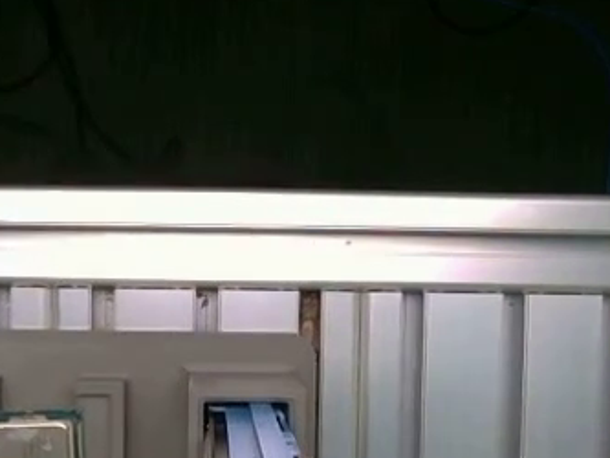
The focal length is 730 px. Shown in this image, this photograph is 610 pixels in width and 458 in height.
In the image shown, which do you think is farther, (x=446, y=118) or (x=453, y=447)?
(x=446, y=118)

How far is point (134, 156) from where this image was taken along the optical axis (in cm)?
110.5

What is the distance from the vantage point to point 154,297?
10.78 inches

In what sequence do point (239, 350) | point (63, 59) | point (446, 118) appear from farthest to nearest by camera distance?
point (446, 118), point (63, 59), point (239, 350)

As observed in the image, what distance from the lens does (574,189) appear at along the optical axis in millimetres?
1195

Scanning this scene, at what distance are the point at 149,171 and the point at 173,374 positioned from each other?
87.5 centimetres

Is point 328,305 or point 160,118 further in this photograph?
point 160,118

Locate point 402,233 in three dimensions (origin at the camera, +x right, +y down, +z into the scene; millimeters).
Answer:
(37, 2, 289)

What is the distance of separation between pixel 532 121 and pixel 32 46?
0.783 meters

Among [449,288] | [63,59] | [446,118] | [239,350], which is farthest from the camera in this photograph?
[446,118]

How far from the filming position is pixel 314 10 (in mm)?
1152

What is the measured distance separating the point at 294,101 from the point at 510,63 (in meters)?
0.343

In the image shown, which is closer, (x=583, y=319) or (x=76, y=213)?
(x=76, y=213)

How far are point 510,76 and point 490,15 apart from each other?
0.322 feet

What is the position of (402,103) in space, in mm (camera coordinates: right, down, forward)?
(147, -192, 1163)

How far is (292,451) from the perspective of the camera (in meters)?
0.180

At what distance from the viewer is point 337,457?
281 mm

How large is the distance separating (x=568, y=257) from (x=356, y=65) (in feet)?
2.952

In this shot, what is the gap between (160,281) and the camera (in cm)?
27.5

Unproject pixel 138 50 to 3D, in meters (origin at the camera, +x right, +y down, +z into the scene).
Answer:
(-0.257, -0.273, 1.114)

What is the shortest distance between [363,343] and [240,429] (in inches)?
3.59

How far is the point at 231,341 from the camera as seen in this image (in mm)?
270

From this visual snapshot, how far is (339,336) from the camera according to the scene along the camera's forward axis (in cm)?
28.3
